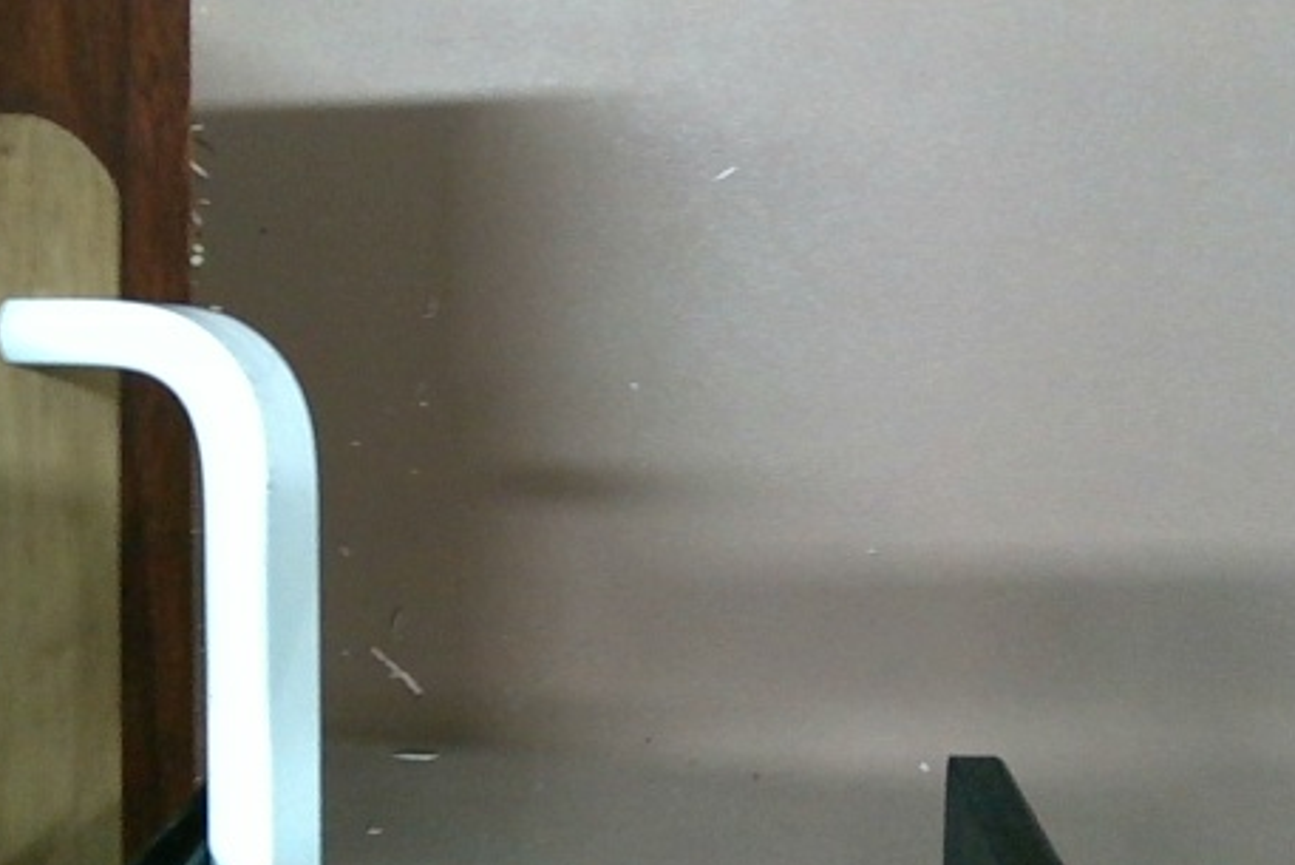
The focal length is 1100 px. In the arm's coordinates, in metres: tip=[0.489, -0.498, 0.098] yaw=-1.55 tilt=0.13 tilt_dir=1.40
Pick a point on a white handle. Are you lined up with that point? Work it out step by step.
White handle: at (256, 645)
Spot straight below the gripper: (713, 598)
Gap right in the picture ≈ -0.030 m
Gap up in the picture ≈ 0.036 m (as if seen from straight overhead; perspective puts the point's pixel below the landing spot)
Picture right, in the arm's axes = (cos(yaw), sin(yaw)) = (cos(-1.55), sin(-1.55)) = (0.021, -1.000)
Picture up, in the arm's axes = (-sin(yaw), cos(yaw)) = (1.000, 0.021)
Move = gap right * picture right + gap up * picture up = -0.030 * (0.021, -1.000) + 0.036 * (1.000, 0.021) = (0.035, 0.031) m
New position = tip + move = (0.489, -0.498) + (0.035, 0.031) = (0.524, -0.467) m
Distance to move = sqrt(0.035^2 + 0.031^2) = 0.047 m
Lined up (within 0.02 m)? 0.047 >= 0.02, so no
